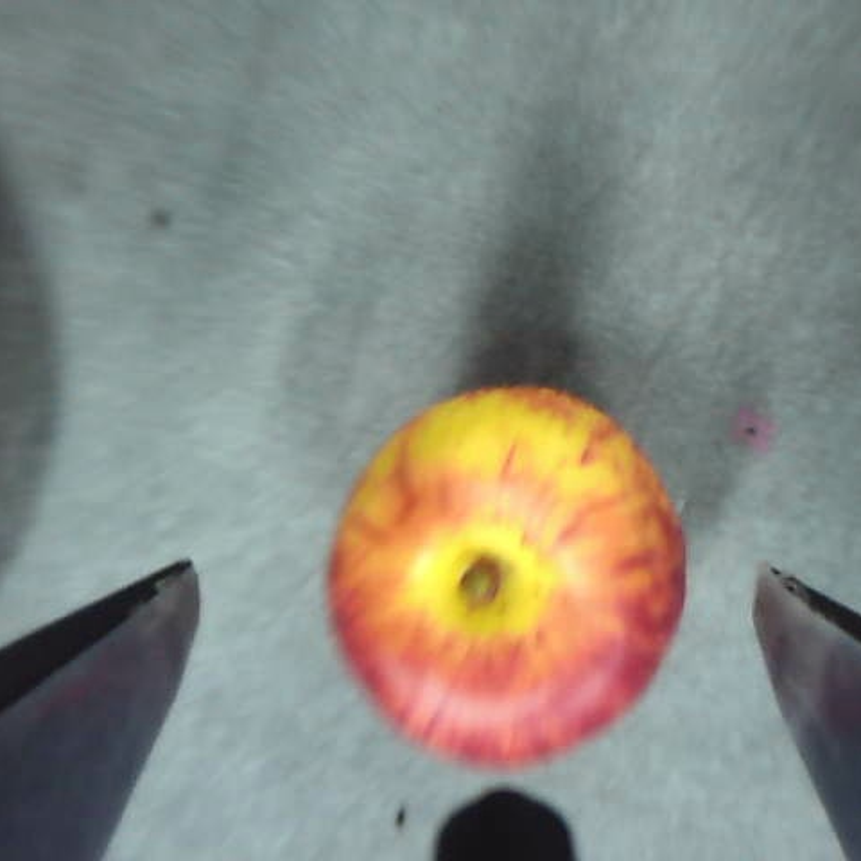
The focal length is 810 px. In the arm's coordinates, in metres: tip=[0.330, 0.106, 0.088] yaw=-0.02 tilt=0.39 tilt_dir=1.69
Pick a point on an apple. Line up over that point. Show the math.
Apple: pixel (508, 574)
Where the gripper would land: (497, 571)
Gap right in the picture ~ 0.001 m
Gap up in the picture ~ -0.001 m
Picture right, in the arm's axes = (cos(yaw), sin(yaw)) = (cos(-0.02), sin(-0.02)) = (1.000, -0.020)
Picture up, in the arm's axes = (-sin(yaw), cos(yaw)) = (0.020, 1.000)
Move = gap right * picture right + gap up * picture up = 0.001 * (1.000, -0.020) + (-0.001) * (0.020, 1.000) = (0.001, -0.001) m
Target = tip + move = (0.330, 0.106) + (0.001, -0.001) = (0.331, 0.105) m
Length of the move = sqrt(0.001**2 + (-0.001)**2) = 0.001 m
Already lined up (within 0.02 m)? 0.001 < 0.02, so yes
